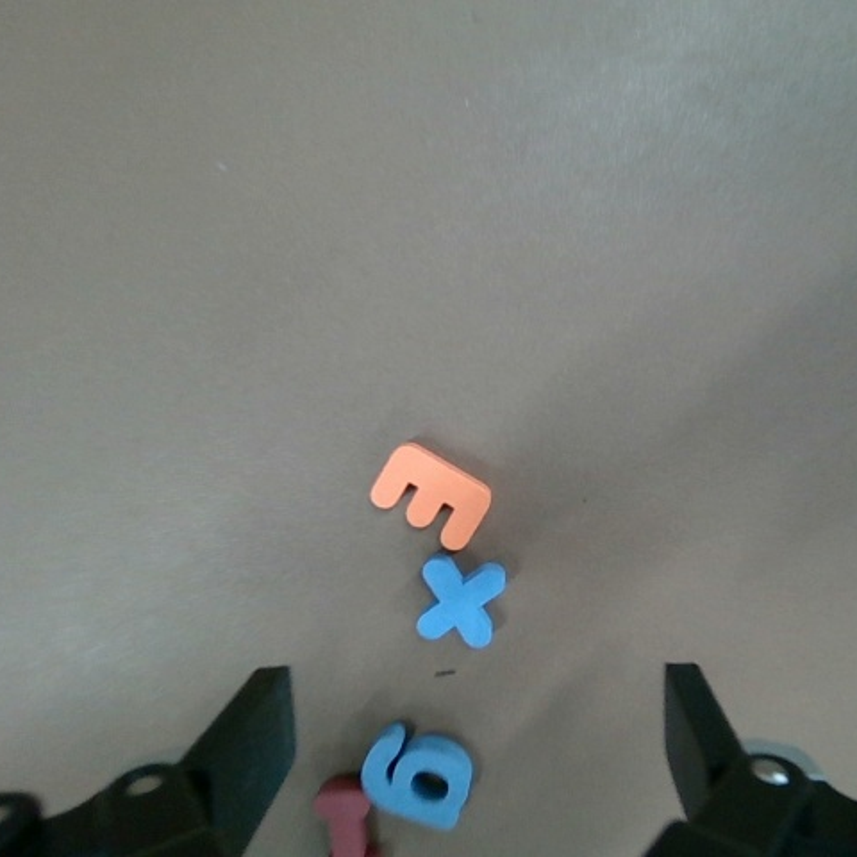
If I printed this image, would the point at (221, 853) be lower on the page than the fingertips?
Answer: Yes.
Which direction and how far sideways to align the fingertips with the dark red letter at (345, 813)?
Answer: 0.043 m left.
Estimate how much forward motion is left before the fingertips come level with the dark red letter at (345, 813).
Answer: 0.037 m more.
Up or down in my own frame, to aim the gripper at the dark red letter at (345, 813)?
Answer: Move down.
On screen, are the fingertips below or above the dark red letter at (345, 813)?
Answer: In the image, the fingertips are above the dark red letter at (345, 813).
